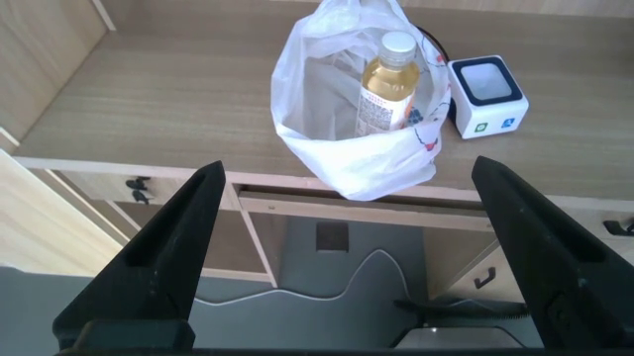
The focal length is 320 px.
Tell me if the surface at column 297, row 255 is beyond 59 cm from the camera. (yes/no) yes
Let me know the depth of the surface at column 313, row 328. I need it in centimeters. I'd say 95.0 cm.
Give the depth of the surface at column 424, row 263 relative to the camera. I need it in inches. Approximately 41.3 in.
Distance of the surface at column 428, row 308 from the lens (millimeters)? 974 mm.
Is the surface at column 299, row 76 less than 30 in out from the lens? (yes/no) yes
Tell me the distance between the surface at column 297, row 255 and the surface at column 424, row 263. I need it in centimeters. Around 40.7 cm.
